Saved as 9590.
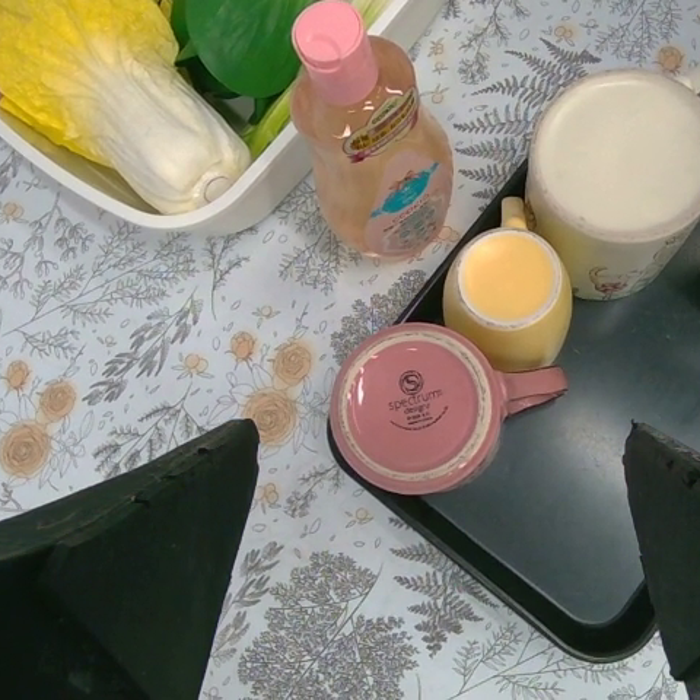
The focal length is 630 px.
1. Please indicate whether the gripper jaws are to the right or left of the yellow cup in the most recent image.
Left.
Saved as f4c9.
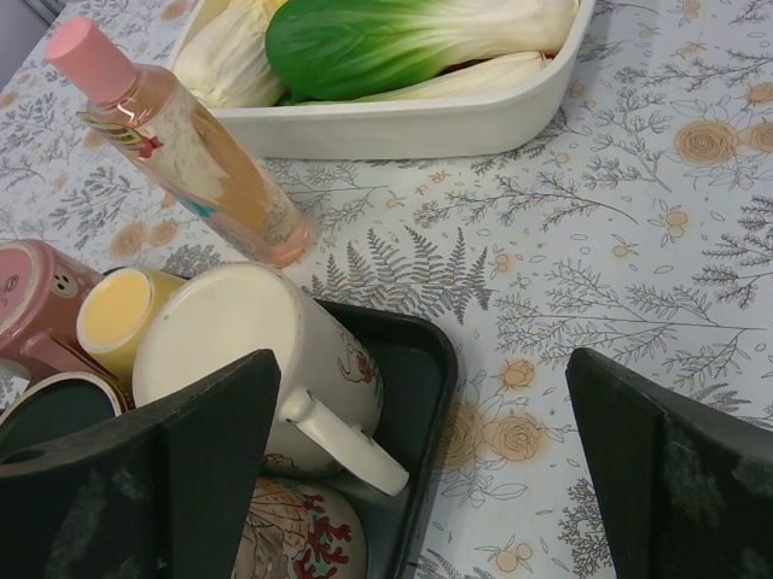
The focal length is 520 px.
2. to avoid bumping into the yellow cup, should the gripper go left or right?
Right.
